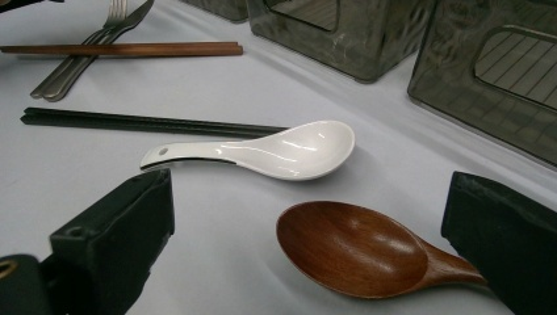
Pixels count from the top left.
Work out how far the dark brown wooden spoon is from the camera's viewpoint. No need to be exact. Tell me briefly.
From the lens, the dark brown wooden spoon is about 126 mm away.
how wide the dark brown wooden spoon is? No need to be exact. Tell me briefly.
The dark brown wooden spoon is roughly 36 mm across.
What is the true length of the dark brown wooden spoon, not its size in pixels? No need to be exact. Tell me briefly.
Lengthwise, the dark brown wooden spoon comes in at around 75 mm.
